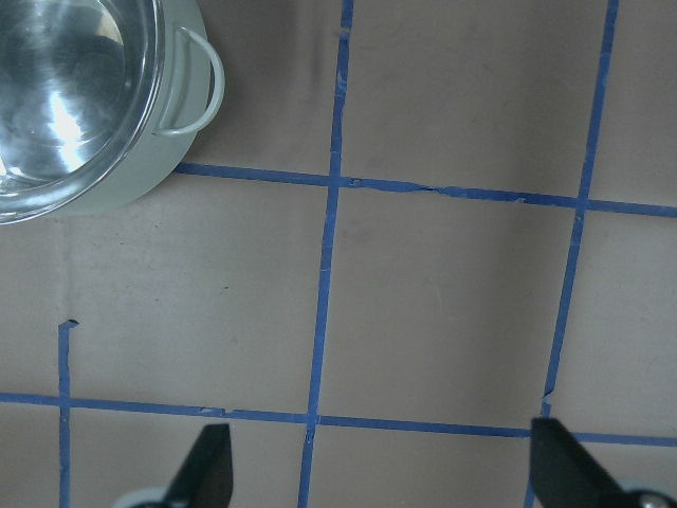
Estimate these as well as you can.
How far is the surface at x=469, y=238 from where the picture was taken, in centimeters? Around 46.6 centimeters.
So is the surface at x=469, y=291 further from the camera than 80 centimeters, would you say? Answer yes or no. No.
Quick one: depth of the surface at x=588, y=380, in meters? I'd estimate 0.494 meters.
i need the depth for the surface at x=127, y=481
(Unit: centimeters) Close to 50.0 centimeters.
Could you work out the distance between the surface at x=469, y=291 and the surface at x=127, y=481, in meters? Straight line: 0.394 meters.
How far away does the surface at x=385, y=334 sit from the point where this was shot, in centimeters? Looks like 48.0 centimeters.
